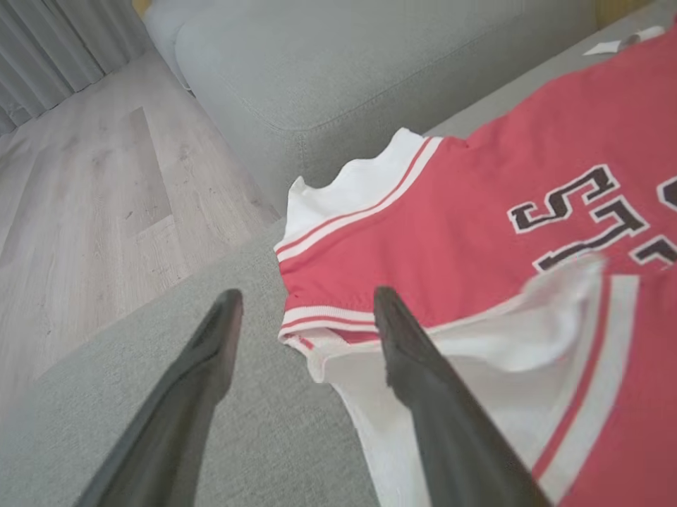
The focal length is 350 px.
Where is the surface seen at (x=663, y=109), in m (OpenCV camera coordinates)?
(0.208, -0.092, 0.232)

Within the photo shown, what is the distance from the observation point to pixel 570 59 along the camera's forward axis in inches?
13.50

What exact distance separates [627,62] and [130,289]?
0.996 metres

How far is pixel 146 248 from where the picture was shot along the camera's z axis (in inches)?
37.80

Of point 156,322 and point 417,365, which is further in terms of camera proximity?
point 156,322

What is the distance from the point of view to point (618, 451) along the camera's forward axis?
0.407 feet

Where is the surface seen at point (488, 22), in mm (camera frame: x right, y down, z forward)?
(206, -321, 499)

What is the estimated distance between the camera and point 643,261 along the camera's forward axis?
17.0 cm

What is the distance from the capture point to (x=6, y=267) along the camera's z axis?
1131 millimetres

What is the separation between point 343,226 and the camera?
24.4 centimetres

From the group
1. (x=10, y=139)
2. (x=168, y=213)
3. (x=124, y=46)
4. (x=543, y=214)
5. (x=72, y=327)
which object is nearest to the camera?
(x=543, y=214)

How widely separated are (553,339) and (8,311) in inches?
54.77

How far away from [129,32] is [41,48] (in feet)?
2.237

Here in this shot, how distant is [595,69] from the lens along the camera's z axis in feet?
0.915

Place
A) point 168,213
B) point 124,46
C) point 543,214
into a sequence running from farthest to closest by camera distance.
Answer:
1. point 124,46
2. point 168,213
3. point 543,214

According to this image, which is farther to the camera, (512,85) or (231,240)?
(231,240)

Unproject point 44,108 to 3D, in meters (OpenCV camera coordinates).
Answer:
(-2.471, -1.240, 2.653)

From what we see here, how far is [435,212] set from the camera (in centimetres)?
23.0

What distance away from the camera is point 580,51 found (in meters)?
0.352

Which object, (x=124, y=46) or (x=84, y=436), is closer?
(x=84, y=436)

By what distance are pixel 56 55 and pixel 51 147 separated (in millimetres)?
1239

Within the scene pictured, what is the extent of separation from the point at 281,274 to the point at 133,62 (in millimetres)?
3410

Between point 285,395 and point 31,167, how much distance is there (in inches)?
96.75
